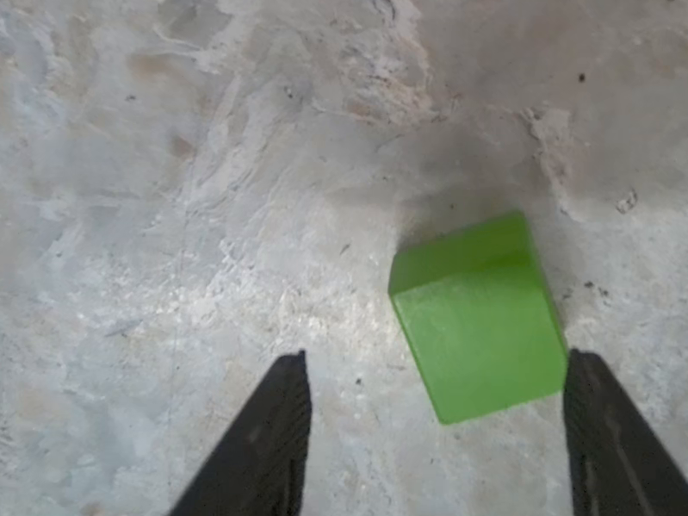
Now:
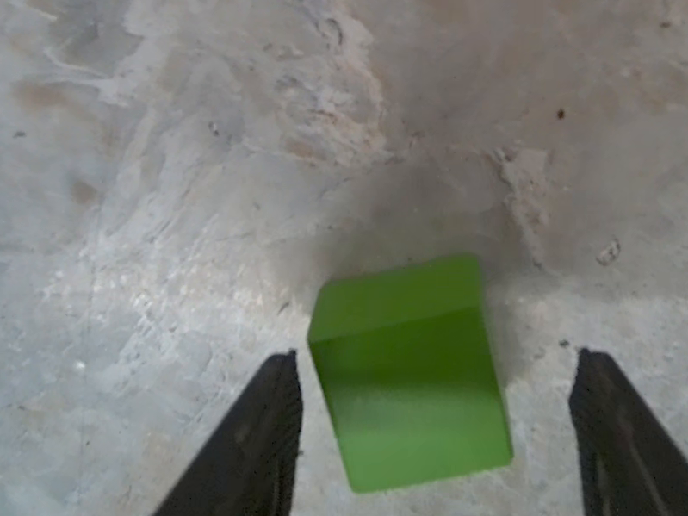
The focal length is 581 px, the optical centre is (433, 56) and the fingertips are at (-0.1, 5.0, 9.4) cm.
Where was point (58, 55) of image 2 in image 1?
[164, 31]
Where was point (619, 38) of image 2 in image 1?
[631, 11]
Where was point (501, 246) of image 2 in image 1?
[532, 195]
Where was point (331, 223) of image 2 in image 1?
[385, 174]
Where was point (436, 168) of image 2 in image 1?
[475, 125]
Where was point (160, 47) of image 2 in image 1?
[246, 24]
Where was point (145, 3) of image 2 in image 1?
out of view
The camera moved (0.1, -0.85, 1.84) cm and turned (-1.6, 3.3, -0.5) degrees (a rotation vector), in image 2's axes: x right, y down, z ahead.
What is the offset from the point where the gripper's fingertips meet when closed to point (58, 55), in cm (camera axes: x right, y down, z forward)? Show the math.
In image 1: (164, 31)
Lens distortion: small
Corrected for the turn = (164, 31) rotated by (1.6, -3.3, 0.5) degrees = (122, 11)
Parallax in x = 122 - 58 = 64 px
Pixels from centre = 122 - 433 = -311 px
Depth = (focal length × move right - pixels from centre × move ahead) / parallax = (581 × 0.1 - (-311) × 1.84) / 64 = (58.1 - (-572.24)) / 64 = 630.34 / 64 = 9.8 cm
Right of the camera = (x - centre x) × depth / focal length = (58 - 433) × 9.8 / 581 = -6.3 cm
Down from the camera = (y - centre y) × depth / focal length = (55 - 56) × 9.8 / 581 = 0.0 cm
Offset = (right, down, depth) - fingertips = (-6.3, 0.0, 9.8) - (-0.1, 5.0, 9.4) = (-6.2, -5.0, 0.4) cm
Would closing now pinch that exact spot? no
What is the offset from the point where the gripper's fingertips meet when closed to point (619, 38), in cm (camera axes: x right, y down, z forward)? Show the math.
In image 1: (631, 11)
Lens distortion: small
Corrected for the turn = (631, 11) rotated by (1.6, -3.3, 0.5) degrees = (595, -3)
Parallax in y = -3 - 38 = -41 px
Pixels from centre = -3 - 56 = -59 px
Depth = (focal length × move down - pixels from centre × move ahead) / parallax = (581 × (-0.85) - (-59) × 1.84) / (-41) = (-493.85 - (-108.56)) / (-41) = -385.29 / (-41) = 9.4 cm
Right of the camera = (x - centre x) × depth / focal length = (619 - 433) × 9.4 / 581 = 3.0 cm
Down from the camera = (y - centre y) × depth / focal length = (38 - 56) × 9.4 / 581 = -0.3 cm
Offset = (right, down, depth) - fingertips = (3.0, -0.3, 9.4) - (-0.1, 5.0, 9.4) = (3.1, -5.3, 0.0) cm
Would closing now pinch that exact spot? no
